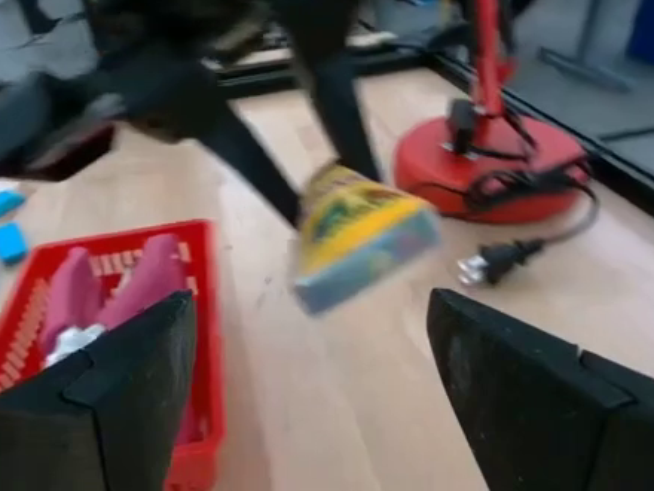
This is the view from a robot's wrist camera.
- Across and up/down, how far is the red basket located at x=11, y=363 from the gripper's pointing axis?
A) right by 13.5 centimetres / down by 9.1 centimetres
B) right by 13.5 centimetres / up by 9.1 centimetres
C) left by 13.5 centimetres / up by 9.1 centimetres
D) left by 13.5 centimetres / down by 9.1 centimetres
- D
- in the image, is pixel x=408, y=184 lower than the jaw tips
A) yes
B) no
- B
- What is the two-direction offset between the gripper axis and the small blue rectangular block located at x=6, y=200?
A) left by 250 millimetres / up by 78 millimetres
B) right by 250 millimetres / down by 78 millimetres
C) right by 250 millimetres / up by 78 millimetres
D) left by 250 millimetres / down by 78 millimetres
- D
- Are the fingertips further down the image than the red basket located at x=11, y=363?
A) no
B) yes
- A
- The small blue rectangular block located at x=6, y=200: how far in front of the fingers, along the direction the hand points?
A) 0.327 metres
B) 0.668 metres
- A
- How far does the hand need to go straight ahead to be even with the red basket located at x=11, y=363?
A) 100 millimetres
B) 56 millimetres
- A
